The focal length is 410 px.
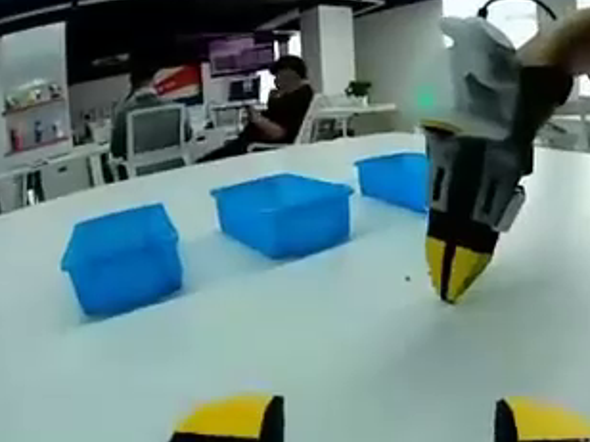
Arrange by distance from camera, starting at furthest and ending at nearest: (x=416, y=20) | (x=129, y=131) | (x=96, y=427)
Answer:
(x=416, y=20), (x=129, y=131), (x=96, y=427)

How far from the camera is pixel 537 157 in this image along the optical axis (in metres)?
0.78

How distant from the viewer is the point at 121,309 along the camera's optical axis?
350 mm

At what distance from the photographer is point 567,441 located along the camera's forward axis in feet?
0.22

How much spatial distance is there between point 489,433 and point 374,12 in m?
5.83

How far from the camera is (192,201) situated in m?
0.71

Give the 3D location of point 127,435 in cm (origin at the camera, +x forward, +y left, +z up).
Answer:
(19.8, 10.4, -12.2)

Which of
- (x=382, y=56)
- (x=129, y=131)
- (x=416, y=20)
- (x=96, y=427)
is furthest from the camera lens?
(x=382, y=56)

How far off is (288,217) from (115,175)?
2.87 meters

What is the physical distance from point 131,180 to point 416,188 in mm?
808

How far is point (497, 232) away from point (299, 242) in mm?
216

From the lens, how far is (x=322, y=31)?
4.88 metres

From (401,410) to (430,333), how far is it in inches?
3.03

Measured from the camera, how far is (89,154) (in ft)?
9.45

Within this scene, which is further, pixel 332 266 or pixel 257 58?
pixel 257 58

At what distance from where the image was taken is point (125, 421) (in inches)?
8.26

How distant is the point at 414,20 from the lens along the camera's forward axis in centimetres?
466.7

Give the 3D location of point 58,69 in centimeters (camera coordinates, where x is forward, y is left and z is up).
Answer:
(323.9, 236.9, 140.7)

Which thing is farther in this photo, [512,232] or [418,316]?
[512,232]

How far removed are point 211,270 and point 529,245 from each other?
32.9 centimetres

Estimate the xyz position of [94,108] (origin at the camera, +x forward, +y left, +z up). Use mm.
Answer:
(4463, 2550, 1355)

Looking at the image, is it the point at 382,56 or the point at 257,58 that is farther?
the point at 382,56

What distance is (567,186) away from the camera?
21.50 inches
